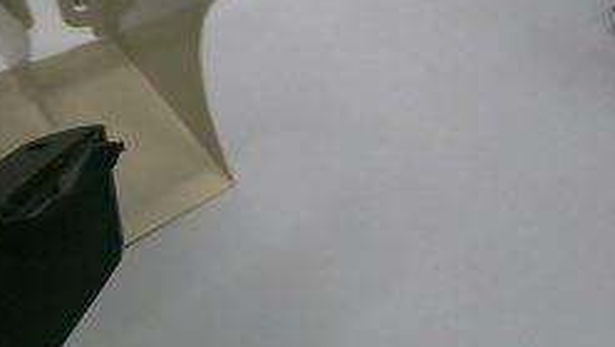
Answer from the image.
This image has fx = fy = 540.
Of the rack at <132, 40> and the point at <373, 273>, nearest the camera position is the point at <373, 273>.
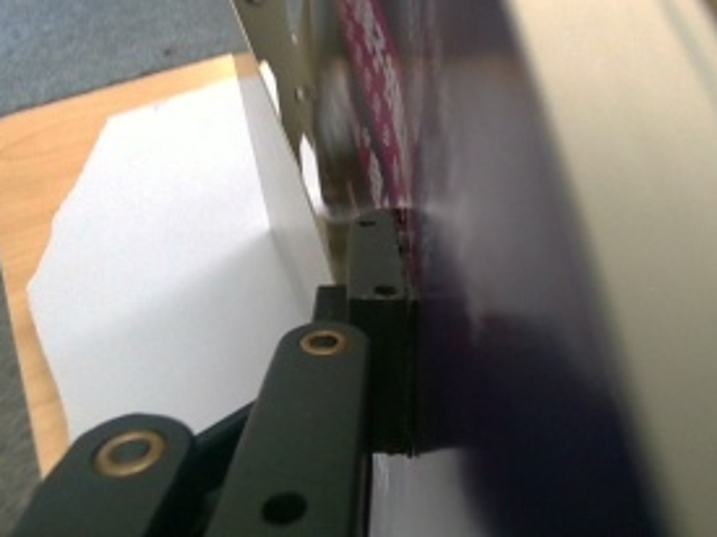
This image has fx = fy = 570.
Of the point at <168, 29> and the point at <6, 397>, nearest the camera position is the point at <6, 397>.
